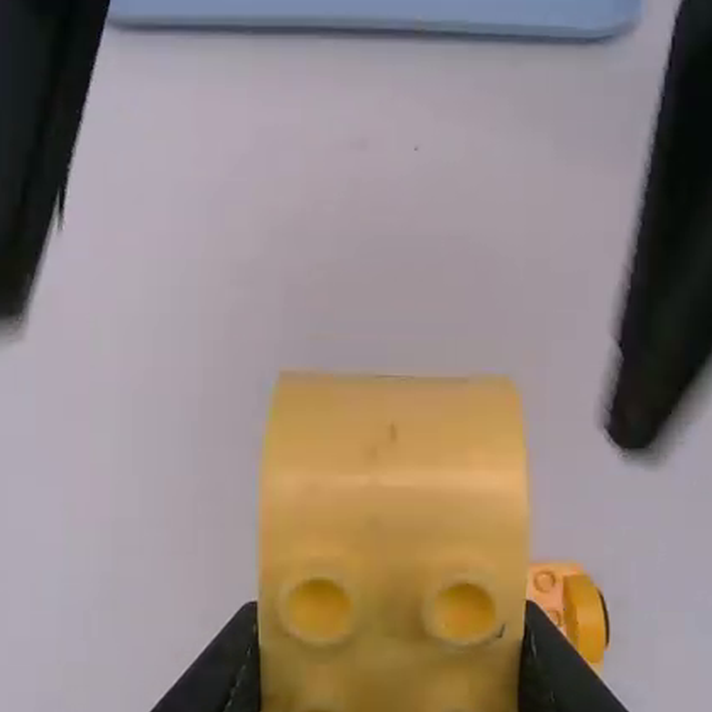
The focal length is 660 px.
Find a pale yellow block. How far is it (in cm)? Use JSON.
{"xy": [396, 508], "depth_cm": 7.6}
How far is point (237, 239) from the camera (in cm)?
38.8
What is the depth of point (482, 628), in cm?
7.6
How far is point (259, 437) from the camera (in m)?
0.339
